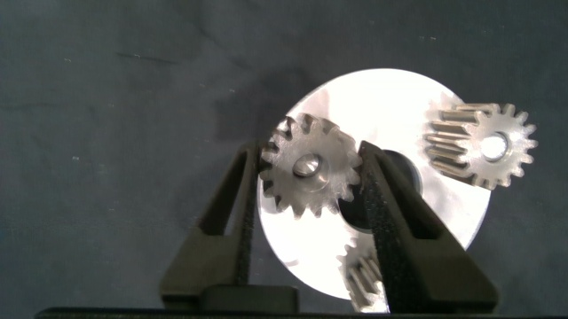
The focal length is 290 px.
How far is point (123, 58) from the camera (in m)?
0.145
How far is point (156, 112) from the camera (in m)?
0.152
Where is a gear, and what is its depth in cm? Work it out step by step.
Pixel: (482, 143)
Edges: (481, 104), (481, 186)
Size in pixels = 186 - 104 = 82 px
True size ≈ 3.9 cm
Depth = focal length * true size / size in pixels = 290 * 3.9 / 82 = 13.8 cm
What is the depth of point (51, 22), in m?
0.139
